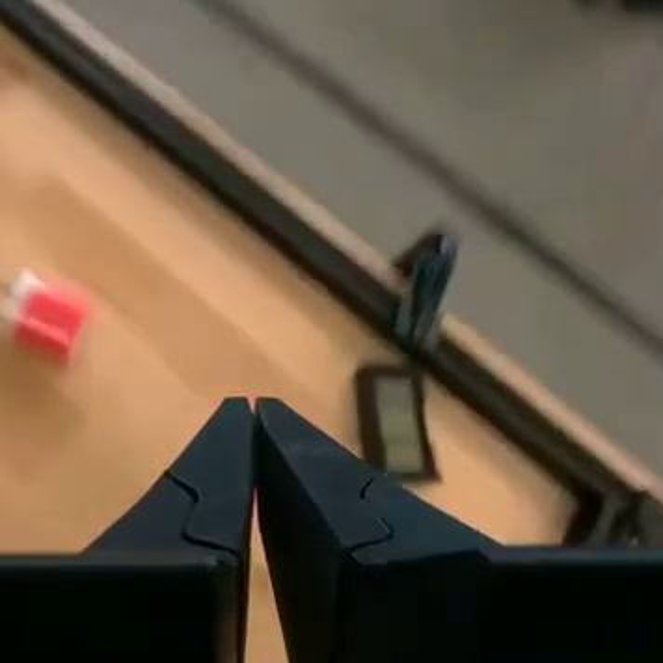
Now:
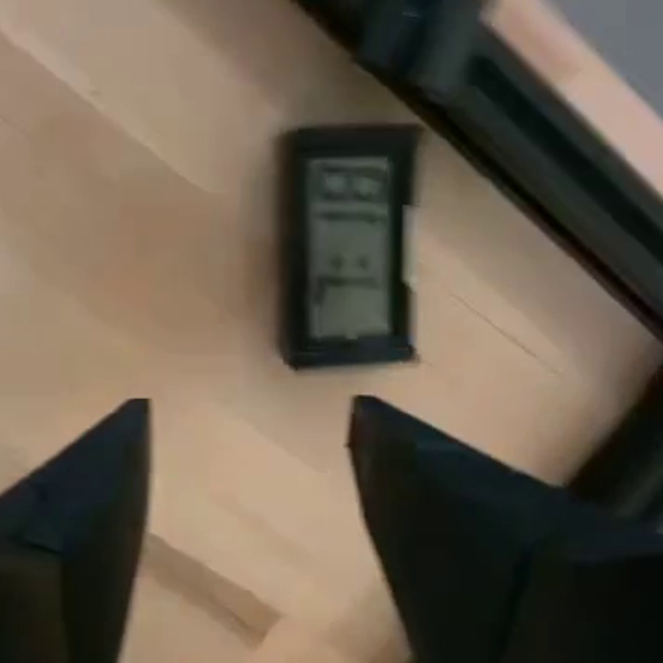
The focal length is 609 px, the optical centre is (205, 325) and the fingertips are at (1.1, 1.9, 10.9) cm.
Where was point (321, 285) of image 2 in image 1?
[387, 442]
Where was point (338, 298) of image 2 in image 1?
[395, 449]
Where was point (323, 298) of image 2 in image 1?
[388, 448]
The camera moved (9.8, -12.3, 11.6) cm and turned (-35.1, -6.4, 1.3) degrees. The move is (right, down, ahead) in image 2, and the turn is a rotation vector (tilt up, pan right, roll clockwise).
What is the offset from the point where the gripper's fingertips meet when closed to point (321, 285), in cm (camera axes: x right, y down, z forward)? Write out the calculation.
In image 1: (387, 442)
Lens distortion: small
Corrected for the turn = (387, 442) rotated by (35.1, 6.4, -1.3) degrees = (483, 41)
Disparity in y = 41 - 285 = -244 px
Pixels from centre = 41 - 325 = -284 px
Depth = (focal length * move down - pixels from centre * move ahead) / disparity = (609 * (-12.3) - (-284) * 11.6) / (-244) = (-7490.7 - (-3294.4)) / (-244) = -4196.3 / (-244) = 17.2 cm
Right of the camera = (x - centre x) * depth / focal length = (321 - 205) * 17.2 / 609 = 3.3 cm
Down from the camera = (y - centre y) * depth / focal length = (285 - 325) * 17.2 / 609 = -1.1 cm
Offset = (right, down, depth) - fingertips = (3.3, -1.1, 17.2) - (1.1, 1.9, 10.9) = (2.2, -3.0, 6.3) cm
Would the fingertips close on that exact spot? no
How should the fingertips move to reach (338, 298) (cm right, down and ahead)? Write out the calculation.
In image 1: (395, 449)
Lens distortion: small
Corrected for the turn = (395, 449) rotated by (35.1, 6.4, -1.3) degrees = (490, 49)
Disparity in y = 49 - 298 = -249 px
Pixels from centre = 49 - 325 = -276 px
Depth = (focal length * move down - pixels from centre * move ahead) / disparity = (609 * (-12.3) - (-276) * 11.6) / (-249) = (-7490.7 - (-3201.6)) / (-249) = -4289.1 / (-249) = 17.2 cm
Right of the camera = (x - centre x) * depth / focal length = (338 - 205) * 17.2 / 609 = 3.8 cm
Down from the camera = (y - centre y) * depth / focal length = (298 - 325) * 17.2 / 609 = -0.8 cm
Offset = (right, down, depth) - fingertips = (3.8, -0.8, 17.2) - (1.1, 1.9, 10.9) = (2.7, -2.7, 6.3) cm
Would the fingertips close on that exact spot? no
